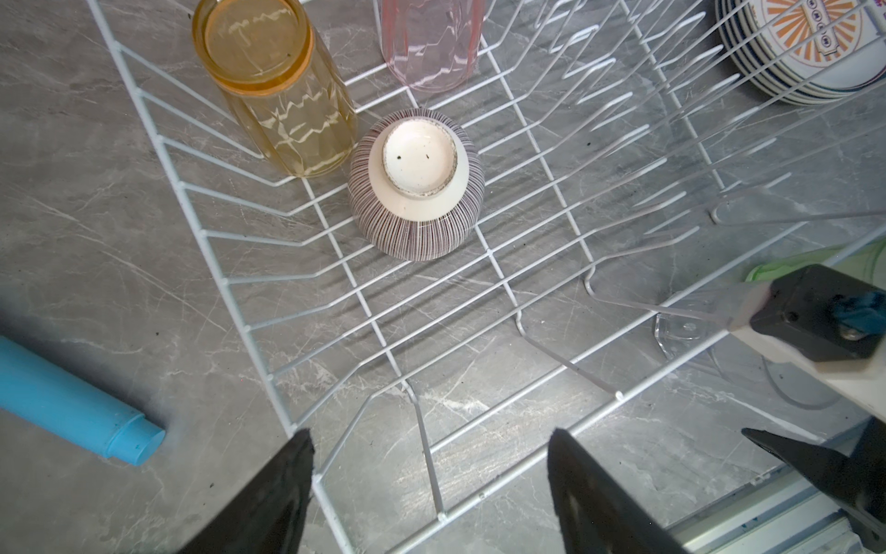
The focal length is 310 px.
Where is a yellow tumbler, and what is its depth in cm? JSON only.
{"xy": [283, 96], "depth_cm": 17.6}
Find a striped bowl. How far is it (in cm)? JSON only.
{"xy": [414, 185], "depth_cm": 20.6}
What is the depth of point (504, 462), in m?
0.274
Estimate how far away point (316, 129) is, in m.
0.212
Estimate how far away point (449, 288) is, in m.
0.281
